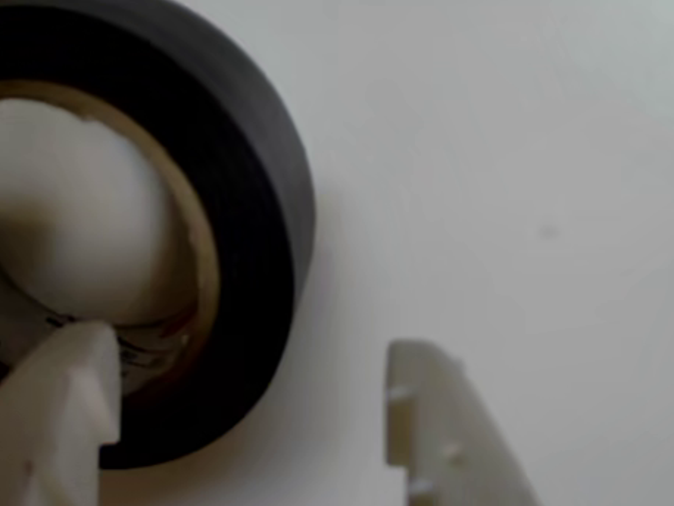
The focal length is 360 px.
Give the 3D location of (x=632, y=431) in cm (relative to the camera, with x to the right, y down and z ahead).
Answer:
(11.5, 7.0, 14.2)

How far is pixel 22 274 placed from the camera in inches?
4.99

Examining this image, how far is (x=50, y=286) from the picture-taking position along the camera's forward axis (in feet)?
0.420

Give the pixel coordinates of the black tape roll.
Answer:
[243, 162]

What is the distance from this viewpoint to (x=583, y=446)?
143 mm

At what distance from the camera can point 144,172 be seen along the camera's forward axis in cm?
11.9

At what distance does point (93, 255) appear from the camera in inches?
4.96

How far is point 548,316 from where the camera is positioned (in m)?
0.131

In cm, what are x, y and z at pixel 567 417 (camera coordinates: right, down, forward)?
(8.9, 6.4, 14.0)

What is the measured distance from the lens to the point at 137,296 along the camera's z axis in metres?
0.129

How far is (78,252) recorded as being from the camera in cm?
12.6
